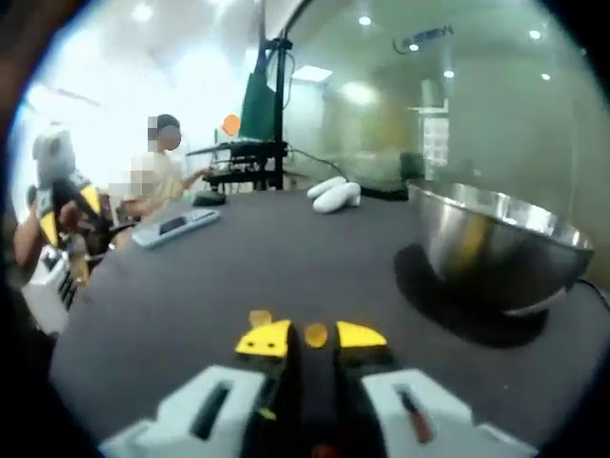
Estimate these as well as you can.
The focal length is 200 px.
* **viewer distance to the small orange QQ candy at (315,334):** 11.7 cm
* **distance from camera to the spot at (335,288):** 16.8 cm
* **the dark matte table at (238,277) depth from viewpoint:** 17.8 cm
